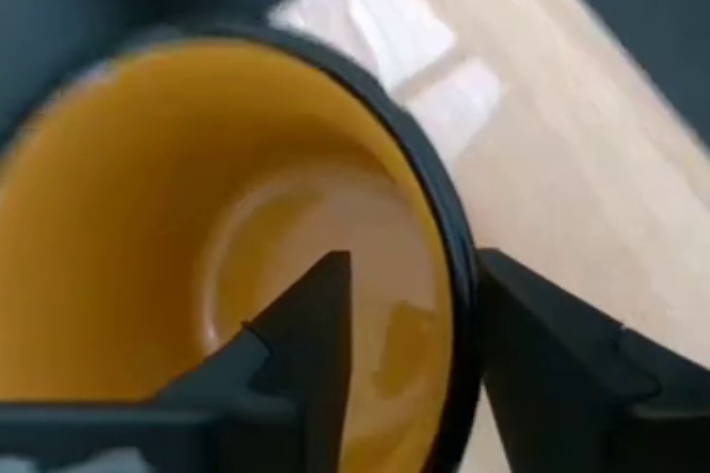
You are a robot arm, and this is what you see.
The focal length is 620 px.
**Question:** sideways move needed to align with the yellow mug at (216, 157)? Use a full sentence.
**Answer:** Lining my fingers up with the yellow mug at (216, 157) takes a sideways move of 4.2 centimetres to the left.

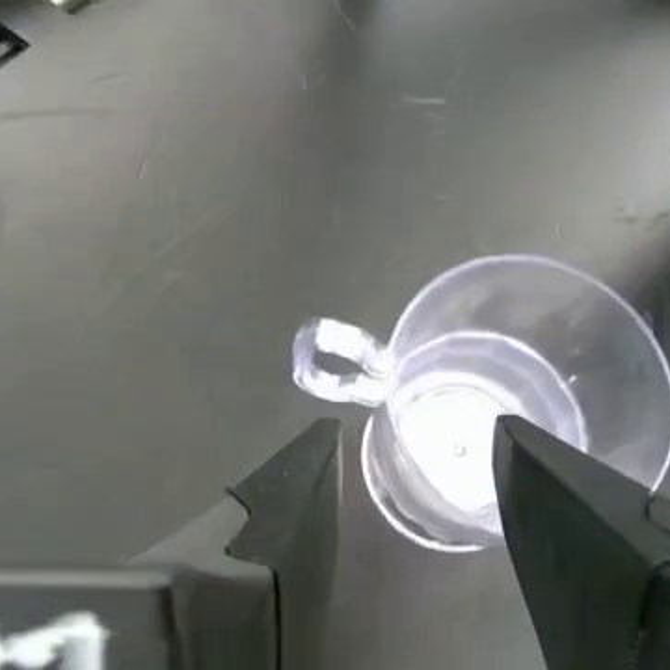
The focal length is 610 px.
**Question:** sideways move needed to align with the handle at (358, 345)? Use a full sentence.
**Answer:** Lining my fingers up with the handle at (358, 345) takes a sideways move of 1.1 centimetres to the left.

